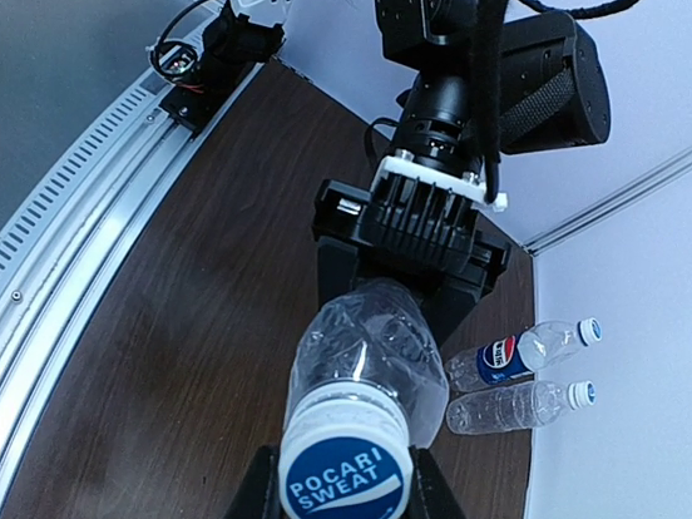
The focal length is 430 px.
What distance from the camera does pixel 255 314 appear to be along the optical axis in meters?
0.47

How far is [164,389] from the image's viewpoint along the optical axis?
0.38 m

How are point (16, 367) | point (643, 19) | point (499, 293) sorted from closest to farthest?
1. point (16, 367)
2. point (643, 19)
3. point (499, 293)

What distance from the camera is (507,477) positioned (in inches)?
23.65

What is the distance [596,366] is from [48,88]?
3.135ft

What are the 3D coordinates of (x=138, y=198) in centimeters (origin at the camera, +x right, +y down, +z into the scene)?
(-23.2, -6.7, 43.4)

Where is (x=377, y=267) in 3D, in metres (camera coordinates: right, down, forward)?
(0.015, 0.004, 0.203)

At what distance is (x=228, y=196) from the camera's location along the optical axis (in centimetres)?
51.0

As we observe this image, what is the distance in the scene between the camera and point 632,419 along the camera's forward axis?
555 millimetres

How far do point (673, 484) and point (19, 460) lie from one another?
0.80 m

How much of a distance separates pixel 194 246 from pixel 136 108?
20.2 centimetres

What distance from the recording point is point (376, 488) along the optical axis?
0.257ft

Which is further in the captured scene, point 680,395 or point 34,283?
point 680,395

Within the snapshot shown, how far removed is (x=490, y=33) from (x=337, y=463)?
100mm

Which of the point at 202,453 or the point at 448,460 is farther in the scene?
the point at 448,460

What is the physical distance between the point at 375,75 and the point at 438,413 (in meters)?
0.69

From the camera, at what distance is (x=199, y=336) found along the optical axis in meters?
0.42

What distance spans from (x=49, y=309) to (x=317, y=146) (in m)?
0.45

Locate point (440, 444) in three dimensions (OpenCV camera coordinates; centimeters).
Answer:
(13.3, 25.9, 54.9)

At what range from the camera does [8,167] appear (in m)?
0.35

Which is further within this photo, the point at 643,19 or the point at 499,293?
the point at 499,293

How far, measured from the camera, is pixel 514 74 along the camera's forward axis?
0.592 feet

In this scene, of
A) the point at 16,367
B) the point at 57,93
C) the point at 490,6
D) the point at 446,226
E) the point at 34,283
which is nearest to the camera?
the point at 490,6
